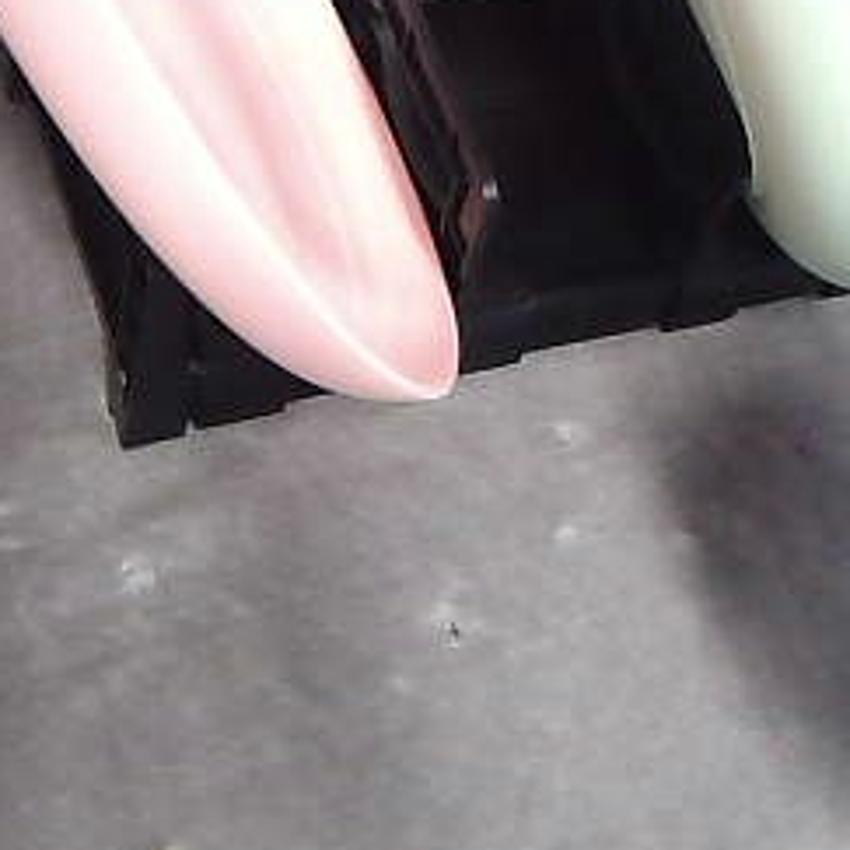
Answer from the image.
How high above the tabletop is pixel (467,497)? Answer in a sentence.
Relative to the tabletop, the height of pixel (467,497) is 0 millimeters.

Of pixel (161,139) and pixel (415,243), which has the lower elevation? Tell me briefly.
Of pixel (161,139) and pixel (415,243), pixel (415,243) is lower.

